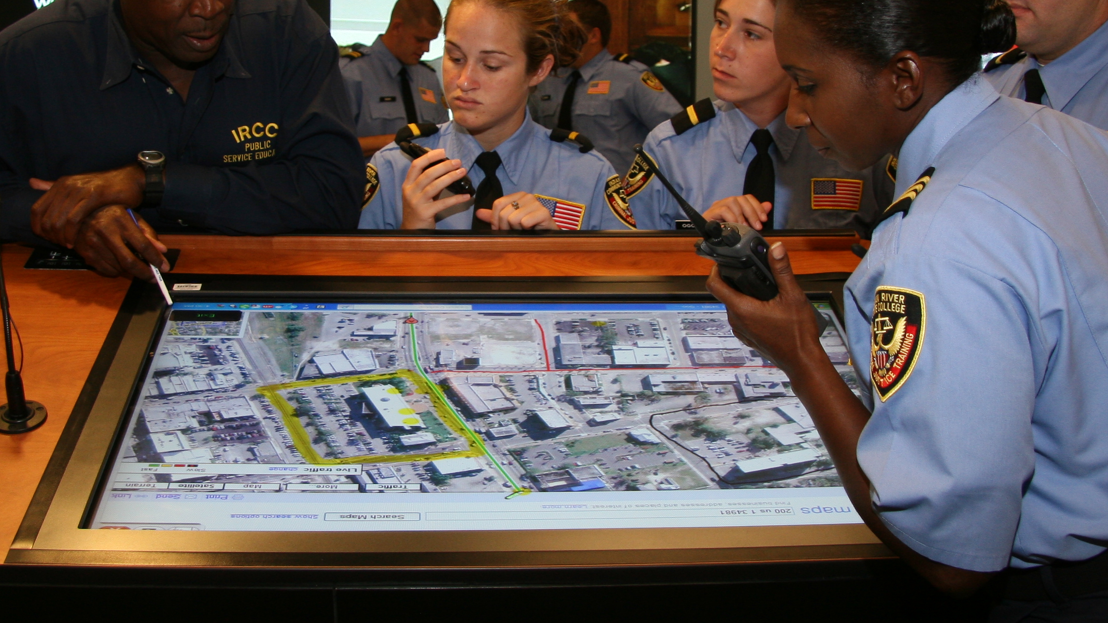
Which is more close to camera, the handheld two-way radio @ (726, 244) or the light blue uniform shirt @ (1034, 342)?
the light blue uniform shirt
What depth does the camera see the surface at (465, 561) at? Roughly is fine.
approx. 1.2 m
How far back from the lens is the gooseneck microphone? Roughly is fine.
approx. 1.4 m
